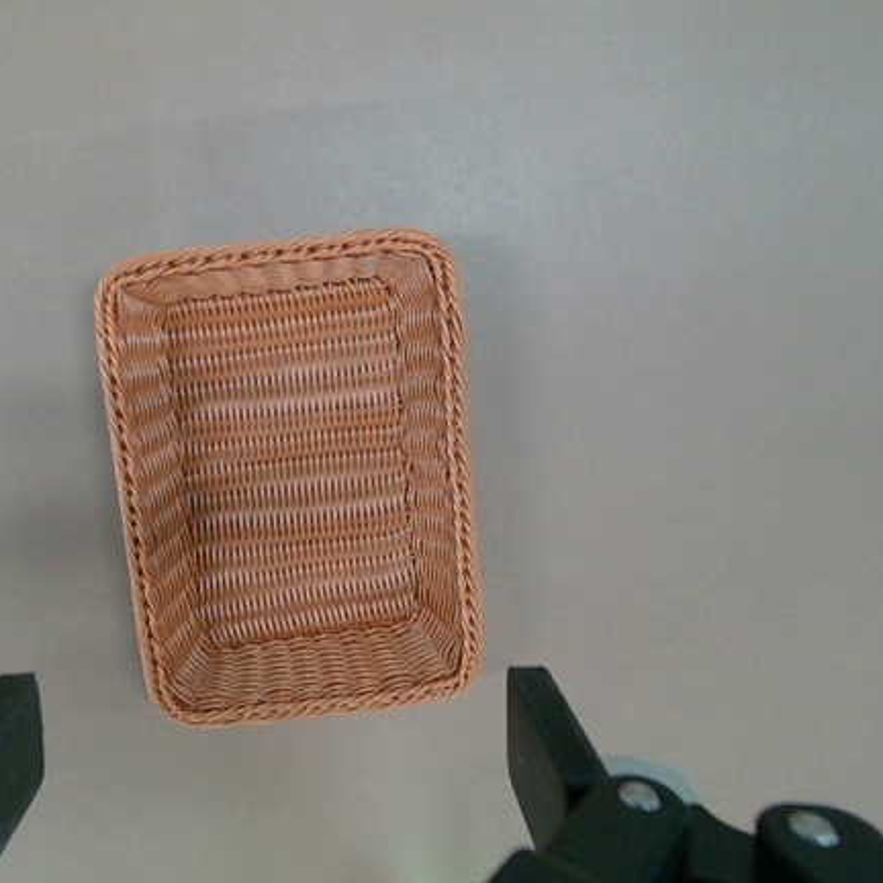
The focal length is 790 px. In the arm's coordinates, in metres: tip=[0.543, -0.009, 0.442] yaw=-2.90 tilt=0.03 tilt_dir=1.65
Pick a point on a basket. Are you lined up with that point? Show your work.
Basket: at (285, 377)
Spot straight below the gripper: (310, 391)
Gap right in the image ≈ -0.019 m
Gap up in the image ≈ 0.011 m
Image right, in the arm's axes = (cos(yaw), sin(yaw)) = (cos(-2.90), sin(-2.90)) = (-0.971, -0.239)
Image up, in the arm's axes = (-sin(yaw), cos(yaw)) = (0.239, -0.971)
Move = gap right × image right + gap up × image up = -0.019 × (-0.971, -0.239) + 0.011 × (0.239, -0.971) = (0.021, -0.006) m
Goal = tip + move = (0.543, -0.009) + (0.021, -0.006) = (0.564, -0.015) m
Distance to move = √(0.021² + (-0.006)²) = 0.022 m
Lined up (within 0.02 m)? 0.022 ≥ 0.02, so no
